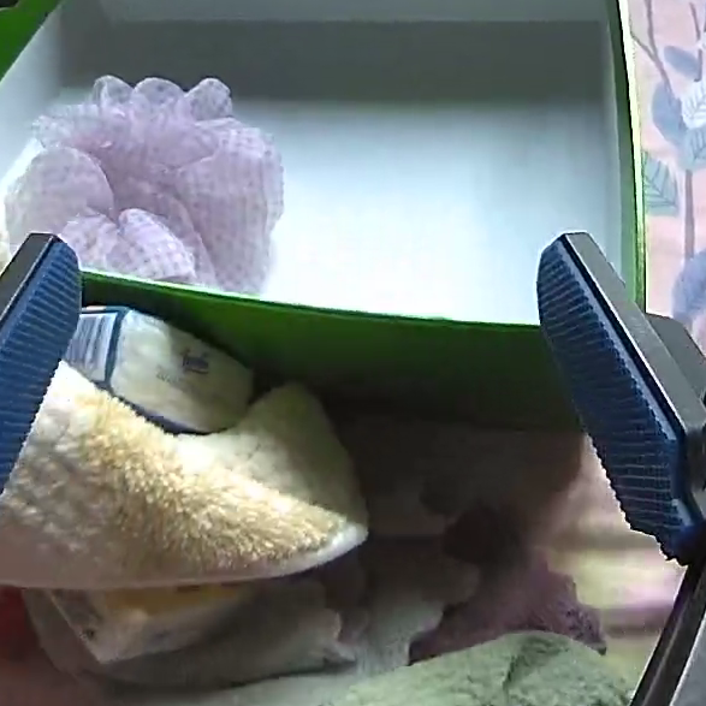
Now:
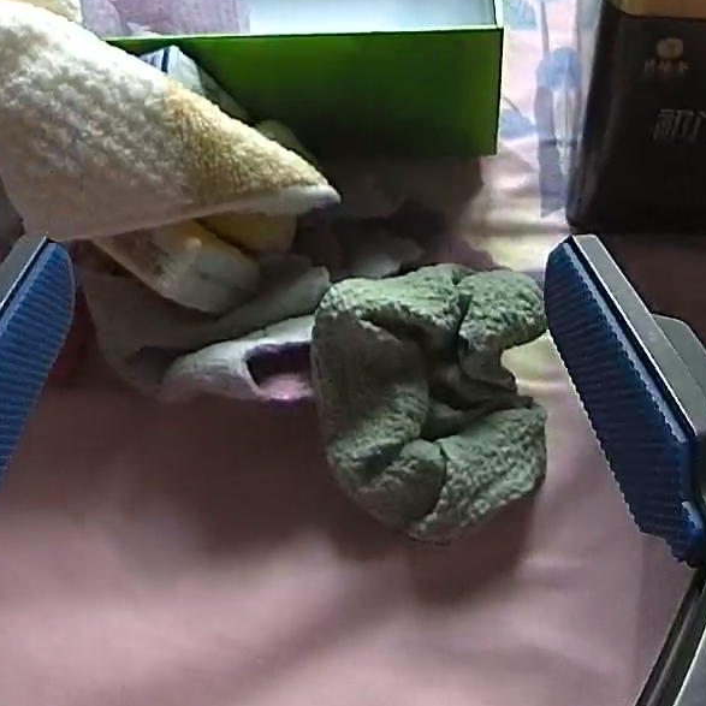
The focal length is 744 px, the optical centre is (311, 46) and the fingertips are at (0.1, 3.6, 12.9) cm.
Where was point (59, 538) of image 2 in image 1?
out of view
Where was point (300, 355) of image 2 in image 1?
out of view
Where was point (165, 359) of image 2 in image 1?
[115, 691]
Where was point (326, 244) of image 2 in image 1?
[346, 572]
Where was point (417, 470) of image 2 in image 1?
out of view
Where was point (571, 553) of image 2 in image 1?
out of view
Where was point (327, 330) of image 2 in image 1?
out of view
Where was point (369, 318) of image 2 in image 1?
out of view
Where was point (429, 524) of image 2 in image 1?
out of view
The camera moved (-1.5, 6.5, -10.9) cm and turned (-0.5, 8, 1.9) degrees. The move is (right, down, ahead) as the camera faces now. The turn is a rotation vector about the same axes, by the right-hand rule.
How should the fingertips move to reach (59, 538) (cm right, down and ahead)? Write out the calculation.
Match in image 1: out of view, so can't triangulate
Depth by eye ≈ 21.1 cm
Right of the camera ≈ -8.9 cm
Down from the camera ≈ 17.5 cm
From the fingertips = (right, down, depth) − fingertips = (-8.9, 17.5, 21.1) − (0.1, 3.6, 12.9) = (-9.0, 13.9, 8.2) cm
Between the fingers? no
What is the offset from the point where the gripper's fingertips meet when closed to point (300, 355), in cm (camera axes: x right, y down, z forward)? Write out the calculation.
Match in image 1: out of view, so can't triangulate
Depth by eye ≈ 21.8 cm
Right of the camera ≈ -0.3 cm
Down from the camera ≈ 9.6 cm
From the fingertips = (right, down, depth) − fingertips = (-0.3, 9.6, 21.8) − (0.1, 3.6, 12.9) = (-0.4, 6.0, 8.9) cm
Between the fingers? no
